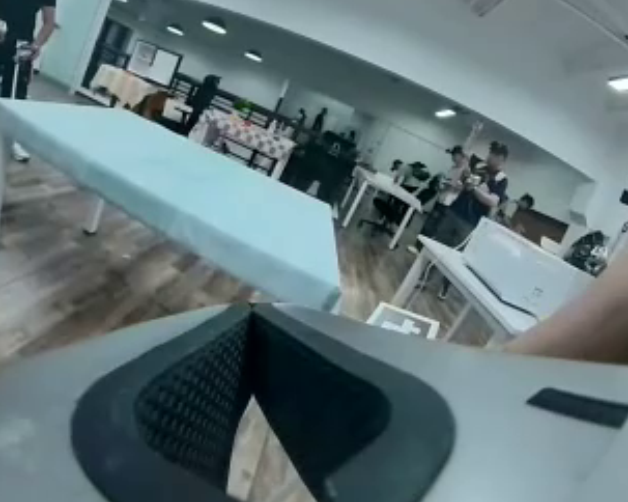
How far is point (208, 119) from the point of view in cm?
288.2

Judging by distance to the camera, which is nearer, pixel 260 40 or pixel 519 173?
pixel 260 40

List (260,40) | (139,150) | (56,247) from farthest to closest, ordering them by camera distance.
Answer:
(260,40)
(56,247)
(139,150)

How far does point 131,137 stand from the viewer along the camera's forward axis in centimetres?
97.4

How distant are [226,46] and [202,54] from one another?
49.4cm

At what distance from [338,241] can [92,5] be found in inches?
195.92

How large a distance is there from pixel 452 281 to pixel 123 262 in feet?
5.352

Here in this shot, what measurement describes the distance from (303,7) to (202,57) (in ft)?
7.391

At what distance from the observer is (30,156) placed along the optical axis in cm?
167.0

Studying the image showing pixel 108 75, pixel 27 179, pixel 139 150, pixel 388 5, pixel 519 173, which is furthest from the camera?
pixel 519 173

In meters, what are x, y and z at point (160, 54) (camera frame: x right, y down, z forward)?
(-1.746, -2.218, 2.839)

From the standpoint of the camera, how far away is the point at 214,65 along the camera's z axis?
4482 mm

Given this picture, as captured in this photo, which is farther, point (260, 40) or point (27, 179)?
point (260, 40)

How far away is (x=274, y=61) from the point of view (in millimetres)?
4386

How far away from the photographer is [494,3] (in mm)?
2816

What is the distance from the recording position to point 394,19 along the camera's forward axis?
323.4 centimetres

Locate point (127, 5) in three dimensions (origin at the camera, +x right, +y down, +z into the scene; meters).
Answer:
(-3.459, -4.537, 3.994)

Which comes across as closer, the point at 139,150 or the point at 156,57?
the point at 139,150

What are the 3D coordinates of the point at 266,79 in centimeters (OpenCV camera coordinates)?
(-70.4, -274.6, 452.7)

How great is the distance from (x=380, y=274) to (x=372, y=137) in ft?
8.055

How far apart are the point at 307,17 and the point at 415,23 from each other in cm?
138.8

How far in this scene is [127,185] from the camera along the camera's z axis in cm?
67.5

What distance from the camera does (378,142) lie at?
4.771 metres
